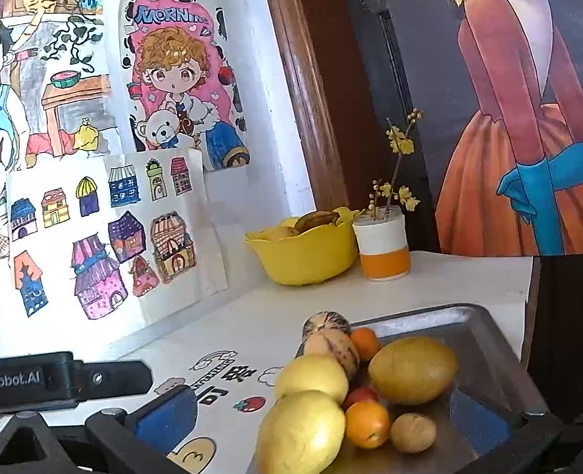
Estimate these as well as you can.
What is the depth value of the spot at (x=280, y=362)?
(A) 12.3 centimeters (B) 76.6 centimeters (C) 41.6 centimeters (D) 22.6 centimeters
C
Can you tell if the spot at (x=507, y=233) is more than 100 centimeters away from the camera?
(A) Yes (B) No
B
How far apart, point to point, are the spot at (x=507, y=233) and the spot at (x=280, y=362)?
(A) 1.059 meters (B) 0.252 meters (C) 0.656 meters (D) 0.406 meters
C
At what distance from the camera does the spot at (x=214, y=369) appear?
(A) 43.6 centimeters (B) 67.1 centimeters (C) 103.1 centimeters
A
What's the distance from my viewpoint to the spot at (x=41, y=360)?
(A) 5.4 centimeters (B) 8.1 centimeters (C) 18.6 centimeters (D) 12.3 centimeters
D
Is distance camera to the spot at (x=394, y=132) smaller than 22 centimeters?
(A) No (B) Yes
A
